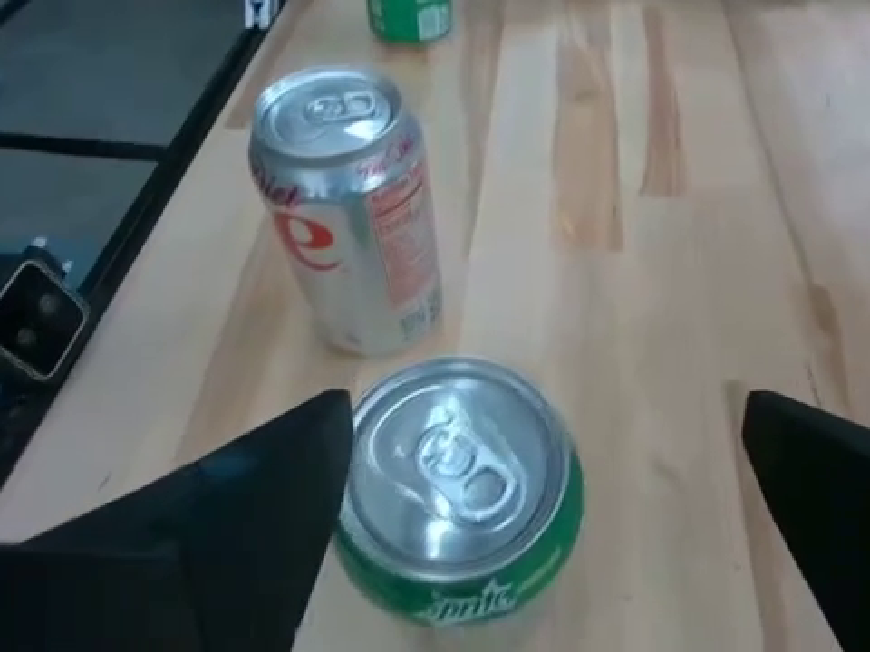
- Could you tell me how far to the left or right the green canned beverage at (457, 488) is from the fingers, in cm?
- Left 2.2 cm.
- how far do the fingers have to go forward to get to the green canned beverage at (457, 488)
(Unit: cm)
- 1.8 cm.
